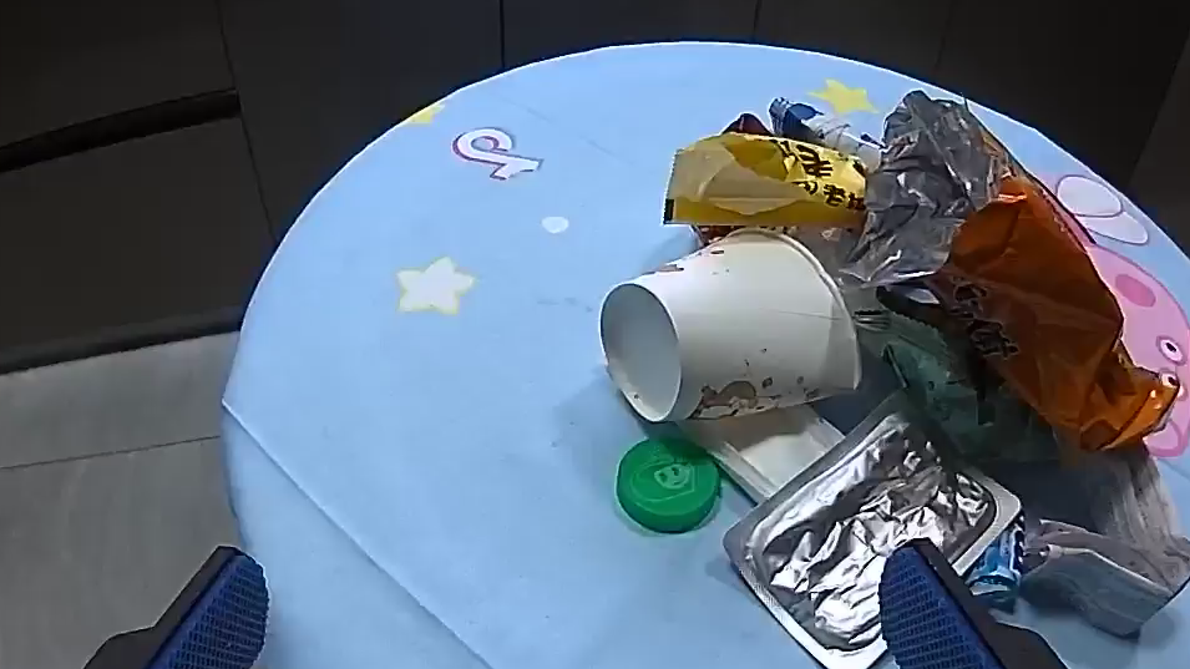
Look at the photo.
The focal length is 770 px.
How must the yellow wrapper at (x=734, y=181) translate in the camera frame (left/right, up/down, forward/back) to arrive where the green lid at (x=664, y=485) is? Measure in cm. left 3.2 / down 11.6 / back 3.4
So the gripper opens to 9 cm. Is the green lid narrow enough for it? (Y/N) Y.
